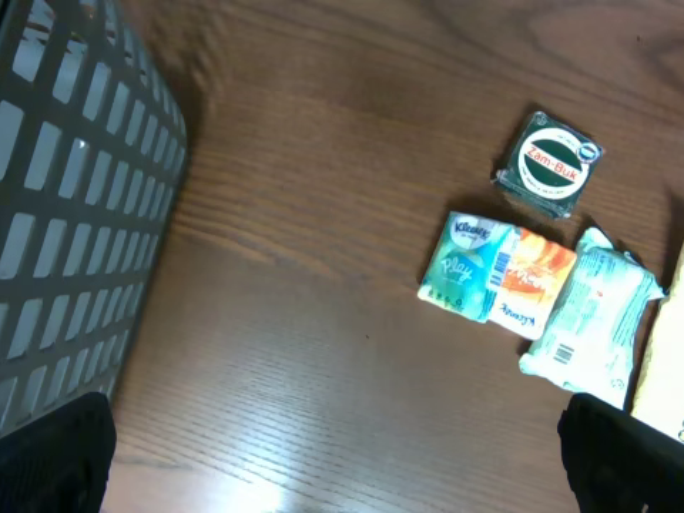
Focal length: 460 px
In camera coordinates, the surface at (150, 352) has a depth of 38.0 cm.
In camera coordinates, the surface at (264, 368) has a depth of 38.0 cm.
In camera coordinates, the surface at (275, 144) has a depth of 38.7 cm.
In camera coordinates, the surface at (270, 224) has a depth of 38.4 cm.
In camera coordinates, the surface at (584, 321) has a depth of 35.3 cm.
